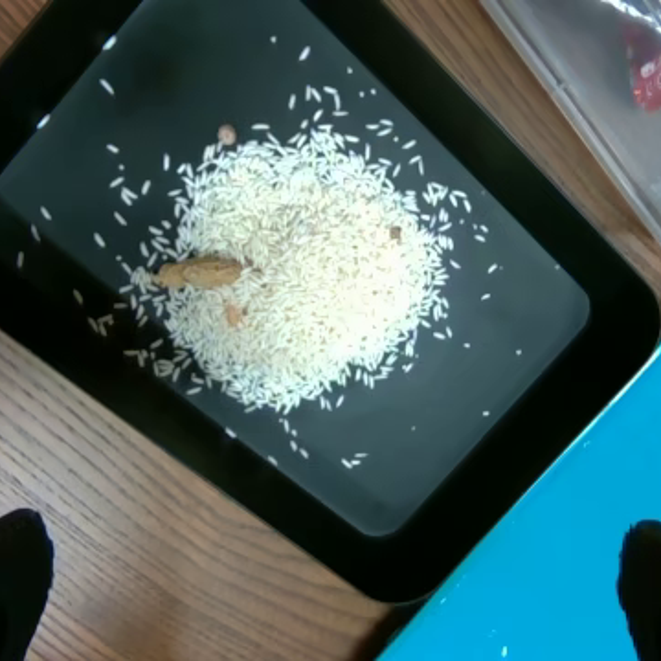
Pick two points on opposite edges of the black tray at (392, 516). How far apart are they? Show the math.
Physical size ≈ 27.0 cm
Opposite edges: (25, 32), (546, 466)
Size in the image = √((546 - 25)² + (466 - 32)²) = 678 px
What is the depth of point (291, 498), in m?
0.29
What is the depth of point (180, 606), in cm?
30.1
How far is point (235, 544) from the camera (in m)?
0.30
